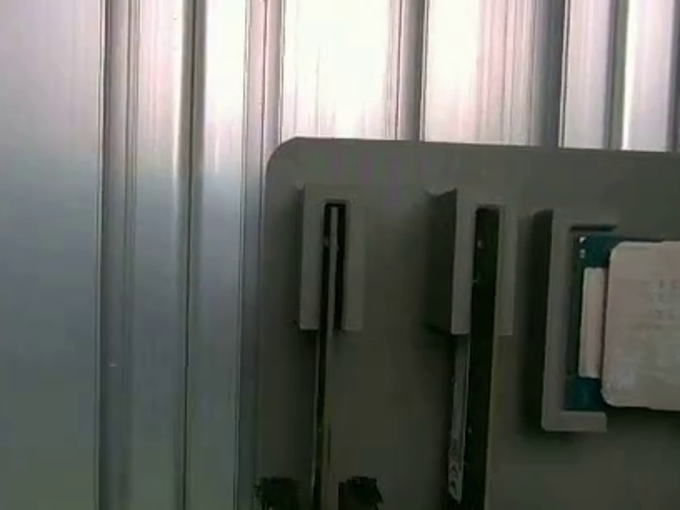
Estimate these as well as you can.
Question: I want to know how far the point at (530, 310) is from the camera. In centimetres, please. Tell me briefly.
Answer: The distance from the camera to the point at (530, 310) is 18.2 centimetres.

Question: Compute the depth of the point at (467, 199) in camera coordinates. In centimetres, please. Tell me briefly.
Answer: The point at (467, 199) appears at a camera distance of 16.2 centimetres.

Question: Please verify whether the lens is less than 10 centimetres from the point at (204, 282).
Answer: No

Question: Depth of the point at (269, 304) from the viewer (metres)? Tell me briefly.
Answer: The distance between the lens and the point at (269, 304) is 0.178 metres.

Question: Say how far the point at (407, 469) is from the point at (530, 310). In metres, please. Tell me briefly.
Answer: The straight-line distance between the point at (407, 469) and the point at (530, 310) is 0.054 metres.

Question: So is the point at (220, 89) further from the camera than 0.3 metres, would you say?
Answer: No

